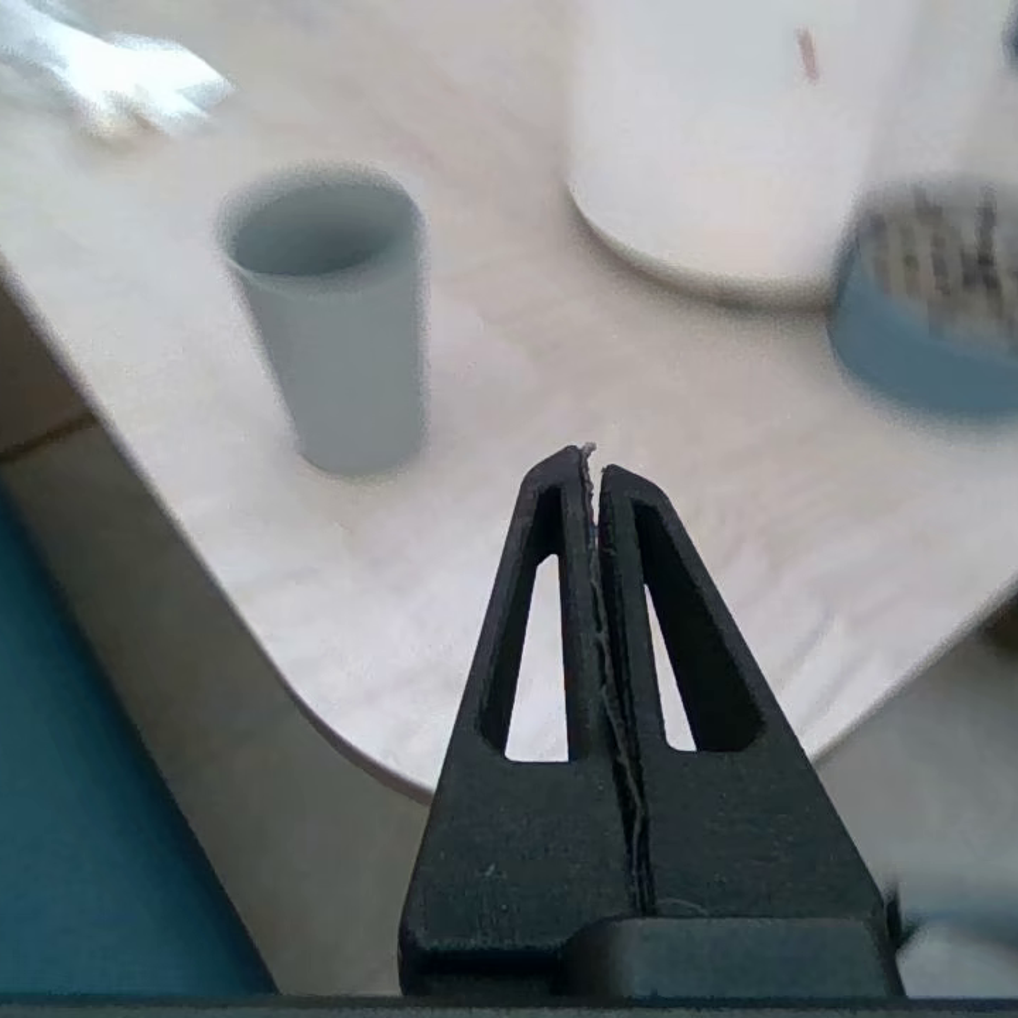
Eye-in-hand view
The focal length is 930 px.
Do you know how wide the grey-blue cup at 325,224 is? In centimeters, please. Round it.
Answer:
About 7 cm across.
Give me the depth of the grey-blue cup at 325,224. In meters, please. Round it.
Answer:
0.37 m from the camera.
